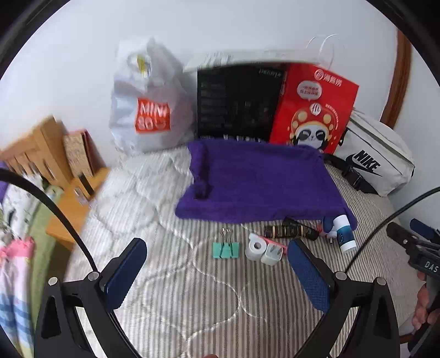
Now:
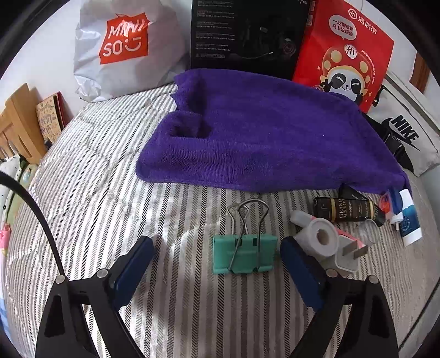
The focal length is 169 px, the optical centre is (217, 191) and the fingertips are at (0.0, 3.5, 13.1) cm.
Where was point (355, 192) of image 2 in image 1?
[293, 221]
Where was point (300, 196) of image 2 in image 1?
[257, 225]
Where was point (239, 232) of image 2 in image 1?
[223, 241]
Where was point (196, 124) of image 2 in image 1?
[205, 188]
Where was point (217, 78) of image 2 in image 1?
[216, 147]
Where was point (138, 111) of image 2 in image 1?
[166, 170]
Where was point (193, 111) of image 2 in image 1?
[203, 179]
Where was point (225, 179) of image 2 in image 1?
[219, 218]
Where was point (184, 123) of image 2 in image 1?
[199, 190]
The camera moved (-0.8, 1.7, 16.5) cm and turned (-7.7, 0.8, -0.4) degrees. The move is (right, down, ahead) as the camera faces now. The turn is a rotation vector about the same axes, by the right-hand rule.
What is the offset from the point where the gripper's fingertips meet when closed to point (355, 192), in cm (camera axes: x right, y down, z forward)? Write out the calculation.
In image 1: (293, 221)
Lens distortion: too large to triangulate
Estimated depth ~ 13.8 cm
Right of the camera ~ 14.9 cm
Down from the camera ~ 0.1 cm
From the fingertips = (right, down, depth) - fingertips = (14.9, 0.1, 13.8) - (0.0, 3.5, 13.1) = (14.9, -3.4, 0.7) cm
Would closing now pinch that exact spot? no
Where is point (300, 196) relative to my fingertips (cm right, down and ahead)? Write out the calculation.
In image 1: (257, 225)
Lens distortion: too large to triangulate
Estimated depth ~ 14.4 cm
Right of the camera ~ 7.8 cm
Down from the camera ~ 0.5 cm
From the fingertips = (right, down, depth) - fingertips = (7.8, 0.5, 14.4) - (0.0, 3.5, 13.1) = (7.8, -3.0, 1.3) cm
Would closing now pinch that exact spot? no
